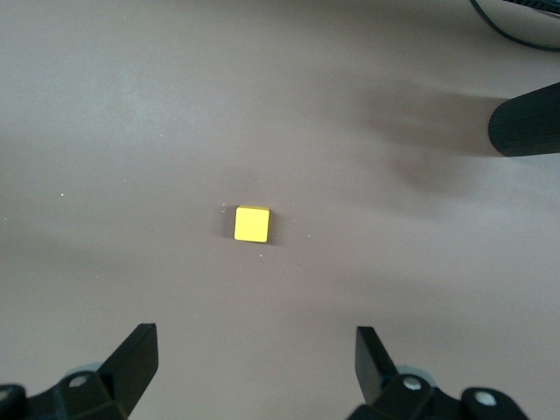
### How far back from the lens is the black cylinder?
About 46.8 centimetres.

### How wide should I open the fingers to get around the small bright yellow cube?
About 5.0 centimetres.

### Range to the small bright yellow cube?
About 51.6 centimetres.

